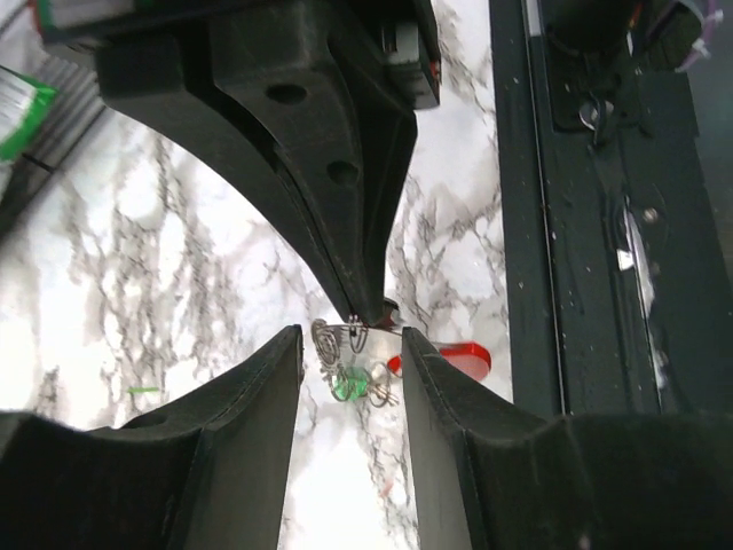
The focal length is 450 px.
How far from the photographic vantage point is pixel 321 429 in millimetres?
336

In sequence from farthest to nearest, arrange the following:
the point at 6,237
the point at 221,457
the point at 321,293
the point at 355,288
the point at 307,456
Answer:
the point at 6,237 → the point at 321,293 → the point at 307,456 → the point at 355,288 → the point at 221,457

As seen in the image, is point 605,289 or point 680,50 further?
point 680,50

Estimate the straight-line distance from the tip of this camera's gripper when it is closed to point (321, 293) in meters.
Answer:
0.222

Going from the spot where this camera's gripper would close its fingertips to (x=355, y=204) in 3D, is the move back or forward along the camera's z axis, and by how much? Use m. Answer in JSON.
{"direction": "back", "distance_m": 0.025}

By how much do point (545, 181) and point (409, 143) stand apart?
254 millimetres

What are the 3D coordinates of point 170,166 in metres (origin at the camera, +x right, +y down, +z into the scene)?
(-0.192, -0.109, 0.428)

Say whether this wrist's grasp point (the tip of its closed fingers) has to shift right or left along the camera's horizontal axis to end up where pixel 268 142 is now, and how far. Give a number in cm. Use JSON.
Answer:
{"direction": "left", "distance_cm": 1.8}

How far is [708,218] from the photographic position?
13.61 inches

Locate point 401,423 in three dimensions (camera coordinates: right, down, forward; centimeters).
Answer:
(2.3, 10.5, 33.0)

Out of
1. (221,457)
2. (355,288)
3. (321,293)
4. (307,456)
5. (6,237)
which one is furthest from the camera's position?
(6,237)

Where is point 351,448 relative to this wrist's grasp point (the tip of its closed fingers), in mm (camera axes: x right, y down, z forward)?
(-7, 105, 180)

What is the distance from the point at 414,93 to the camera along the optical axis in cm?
14.2

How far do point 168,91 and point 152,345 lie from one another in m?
0.336

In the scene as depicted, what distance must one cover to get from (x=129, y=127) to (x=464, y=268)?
14.23 inches

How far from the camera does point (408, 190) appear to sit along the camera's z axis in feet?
1.277

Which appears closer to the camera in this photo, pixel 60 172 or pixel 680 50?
pixel 680 50

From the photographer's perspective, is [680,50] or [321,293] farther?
[680,50]

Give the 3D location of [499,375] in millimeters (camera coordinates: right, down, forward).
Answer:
(96, 70, 331)

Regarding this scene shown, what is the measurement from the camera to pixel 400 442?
32.6cm

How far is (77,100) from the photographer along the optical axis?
18.35 inches

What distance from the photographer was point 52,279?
407mm

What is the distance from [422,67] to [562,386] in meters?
0.278

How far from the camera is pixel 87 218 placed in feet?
1.386

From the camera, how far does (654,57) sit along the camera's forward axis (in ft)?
1.301

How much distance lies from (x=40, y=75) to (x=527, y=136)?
51.6cm

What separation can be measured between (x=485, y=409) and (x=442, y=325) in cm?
27.1
